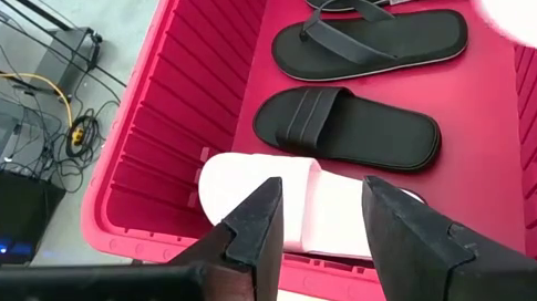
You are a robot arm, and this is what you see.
The gripper lines up with the pink slide by moving to the right.
In this shot, the vertical image direction of the pink slide with respect to the bin at (534,177) is down.
To sit at the horizontal centre of the frame, the bin at (534,177) should move left.
